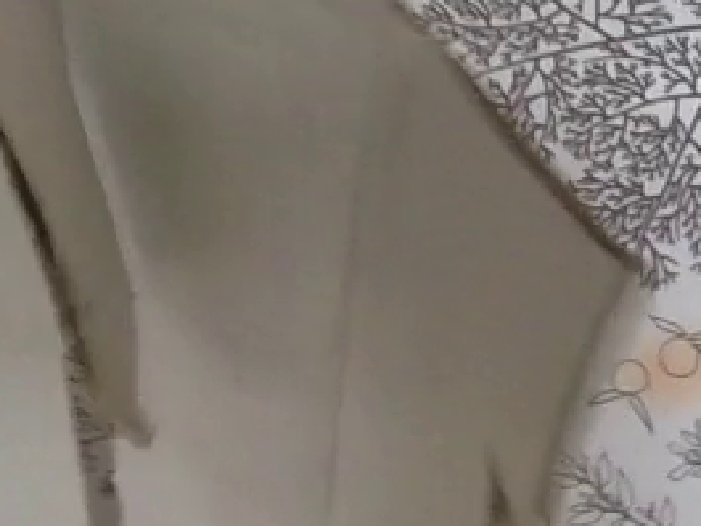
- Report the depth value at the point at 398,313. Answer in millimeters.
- 165 millimeters
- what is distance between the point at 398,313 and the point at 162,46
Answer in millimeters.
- 57 millimeters
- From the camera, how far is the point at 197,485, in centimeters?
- 15.7 centimeters
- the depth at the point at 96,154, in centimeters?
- 16.3 centimeters
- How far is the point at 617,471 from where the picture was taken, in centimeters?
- 16.8 centimeters
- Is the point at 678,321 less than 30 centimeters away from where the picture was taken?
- yes
